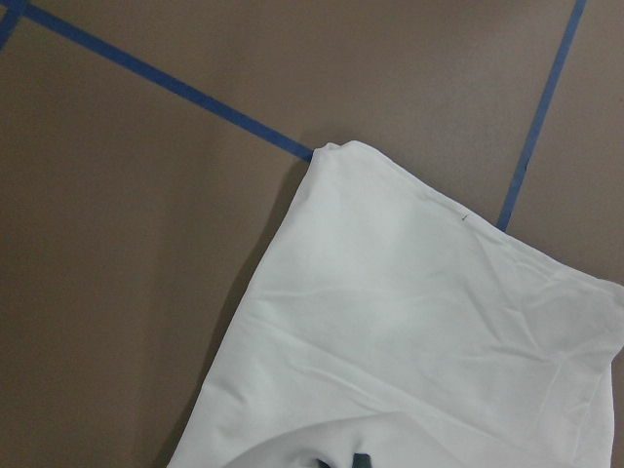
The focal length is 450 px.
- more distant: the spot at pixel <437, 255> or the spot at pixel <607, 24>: The spot at pixel <607, 24>
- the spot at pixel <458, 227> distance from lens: 14.5 inches
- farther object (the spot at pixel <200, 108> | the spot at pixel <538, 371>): The spot at pixel <538, 371>
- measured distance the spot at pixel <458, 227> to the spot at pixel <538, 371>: 5.6 inches
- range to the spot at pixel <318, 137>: 13.8 inches
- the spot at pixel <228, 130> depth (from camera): 13.2 inches
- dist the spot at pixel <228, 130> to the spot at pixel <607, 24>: 14.6 inches
